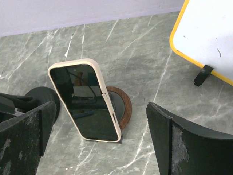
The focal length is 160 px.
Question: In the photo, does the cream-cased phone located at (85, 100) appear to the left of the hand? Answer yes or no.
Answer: yes

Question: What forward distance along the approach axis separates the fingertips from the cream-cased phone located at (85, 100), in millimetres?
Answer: Around 50 millimetres forward.

